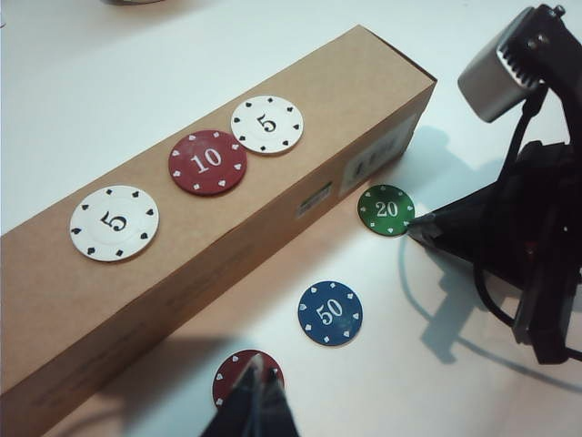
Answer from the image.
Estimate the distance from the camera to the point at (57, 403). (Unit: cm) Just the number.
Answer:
19.3
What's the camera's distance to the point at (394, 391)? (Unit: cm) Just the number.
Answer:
22.8
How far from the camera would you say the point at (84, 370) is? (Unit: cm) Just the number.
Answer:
18.9
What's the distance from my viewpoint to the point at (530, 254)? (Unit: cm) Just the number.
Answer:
18.5
